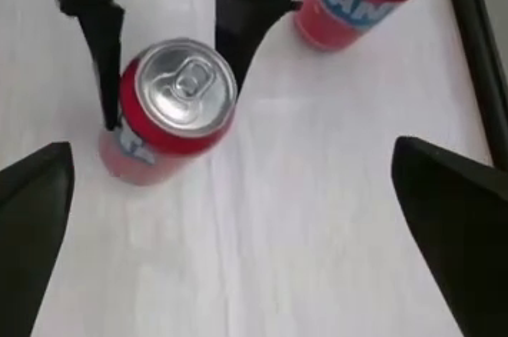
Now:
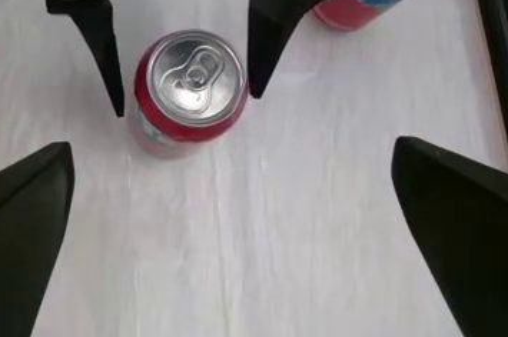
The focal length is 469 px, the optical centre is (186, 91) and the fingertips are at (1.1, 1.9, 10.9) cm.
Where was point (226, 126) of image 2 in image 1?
[217, 138]
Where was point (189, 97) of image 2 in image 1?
[179, 107]
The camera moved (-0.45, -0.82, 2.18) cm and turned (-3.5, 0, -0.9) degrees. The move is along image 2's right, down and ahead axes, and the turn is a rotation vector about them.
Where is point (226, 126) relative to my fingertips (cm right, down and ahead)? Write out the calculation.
In image 1: (217, 138)
Lens distortion: small
Without the rotation = (217, 138) rotated by (3.5, 0, 0.9) degrees = (216, 110)
Parallax in y = 110 - 126 = -16 px
Pixels from centre = 110 - 91 = 19 px
Depth = (focal length * move down - pixels from centre * move ahead) / parallax = (469 * (-0.82) - 19 * 2.18) / (-16) = (-384.58 - 41.42) / (-16) = -426 / (-16) = 26.6 cm
Right of the camera = (x - centre x) * depth / focal length = (226 - 186) * 26.6 / 469 = 2.3 cm
Down from the camera = (y - centre y) * depth / focal length = (126 - 91) * 26.6 / 469 = 2.0 cm
Offset = (right, down, depth) - fingertips = (2.3, 2.0, 26.6) - (1.1, 1.9, 10.9) = (1.2, 0.1, 15.7) cm
Between the fingers? no
